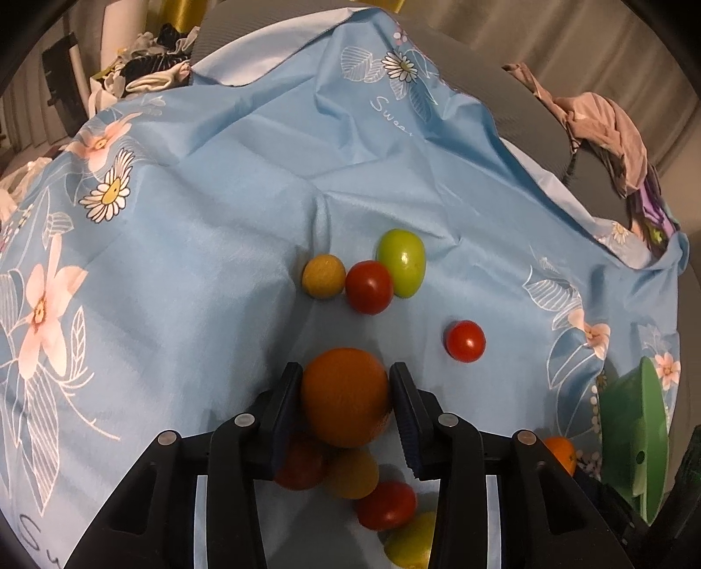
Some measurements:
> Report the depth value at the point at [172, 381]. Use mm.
108
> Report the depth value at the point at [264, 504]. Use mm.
94
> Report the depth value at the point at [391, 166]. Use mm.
213
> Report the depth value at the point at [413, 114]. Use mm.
339
